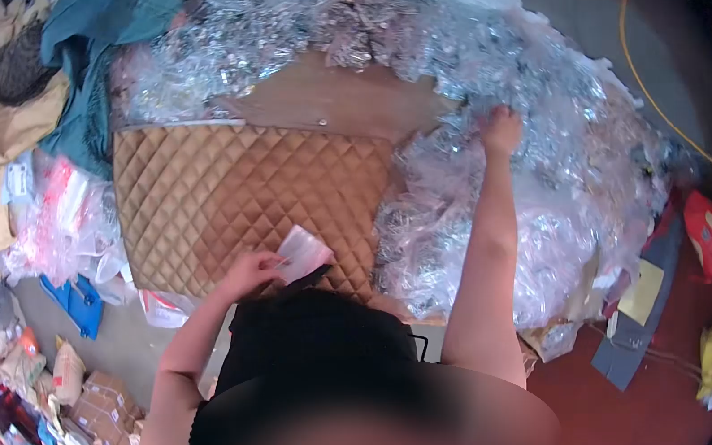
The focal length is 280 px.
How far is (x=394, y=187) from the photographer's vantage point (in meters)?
0.619

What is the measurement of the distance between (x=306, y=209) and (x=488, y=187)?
1.231 feet

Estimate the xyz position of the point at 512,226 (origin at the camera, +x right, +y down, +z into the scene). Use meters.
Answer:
(0.249, 0.002, 0.387)

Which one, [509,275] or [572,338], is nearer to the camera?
[509,275]

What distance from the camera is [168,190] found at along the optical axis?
0.506 metres

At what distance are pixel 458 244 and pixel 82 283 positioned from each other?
6.312 feet

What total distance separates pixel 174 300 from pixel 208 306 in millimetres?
509

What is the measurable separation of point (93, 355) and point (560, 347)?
10.165ft

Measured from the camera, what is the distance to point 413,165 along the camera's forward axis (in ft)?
1.884

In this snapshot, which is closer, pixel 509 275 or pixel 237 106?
pixel 509 275

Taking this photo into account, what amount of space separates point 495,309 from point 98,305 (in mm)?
2049

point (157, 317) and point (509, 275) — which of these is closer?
point (509, 275)

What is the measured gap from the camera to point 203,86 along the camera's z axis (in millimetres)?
483

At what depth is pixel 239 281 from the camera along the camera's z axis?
446 millimetres

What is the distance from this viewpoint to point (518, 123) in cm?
50.5

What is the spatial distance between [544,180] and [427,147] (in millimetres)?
323

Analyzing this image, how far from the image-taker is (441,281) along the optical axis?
60.3cm

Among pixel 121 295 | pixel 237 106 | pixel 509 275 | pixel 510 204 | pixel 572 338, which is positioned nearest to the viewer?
pixel 509 275

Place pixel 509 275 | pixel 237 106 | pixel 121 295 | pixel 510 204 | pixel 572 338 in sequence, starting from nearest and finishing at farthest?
pixel 509 275
pixel 510 204
pixel 237 106
pixel 121 295
pixel 572 338

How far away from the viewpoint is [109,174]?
405 millimetres

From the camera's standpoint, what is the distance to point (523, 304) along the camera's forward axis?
2.243 ft

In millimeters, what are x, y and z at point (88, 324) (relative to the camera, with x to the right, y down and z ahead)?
(-1787, 648, 1084)

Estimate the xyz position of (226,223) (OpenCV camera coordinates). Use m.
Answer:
(-0.290, 0.000, 0.574)
